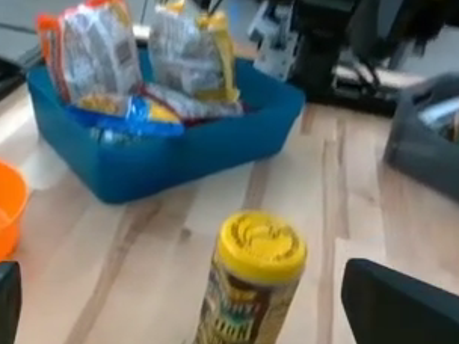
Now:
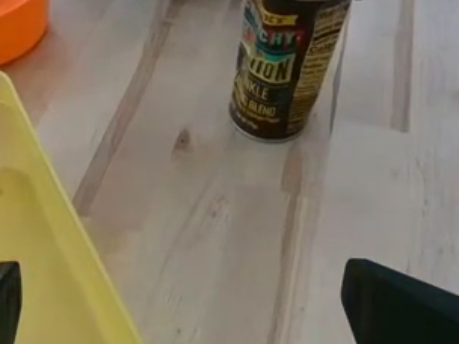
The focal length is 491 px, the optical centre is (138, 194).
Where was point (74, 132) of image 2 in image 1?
out of view
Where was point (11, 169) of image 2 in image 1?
out of view
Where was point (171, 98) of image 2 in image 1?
[121, 325]
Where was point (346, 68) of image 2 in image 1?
hidden
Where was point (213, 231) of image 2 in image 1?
out of view
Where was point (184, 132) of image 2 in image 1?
out of view
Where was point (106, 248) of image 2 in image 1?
out of view
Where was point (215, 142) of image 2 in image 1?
out of view
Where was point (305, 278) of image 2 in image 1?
out of view
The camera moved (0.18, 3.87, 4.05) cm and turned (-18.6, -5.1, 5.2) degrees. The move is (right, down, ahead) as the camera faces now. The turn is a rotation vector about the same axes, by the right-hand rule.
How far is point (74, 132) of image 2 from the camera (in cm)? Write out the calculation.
Match in image 1: out of view, so can't triangulate
Depth by eye ≈ 30.4 cm
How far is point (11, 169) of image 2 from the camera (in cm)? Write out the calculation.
Match in image 1: out of view, so can't triangulate
Depth by eye ≈ 28.9 cm
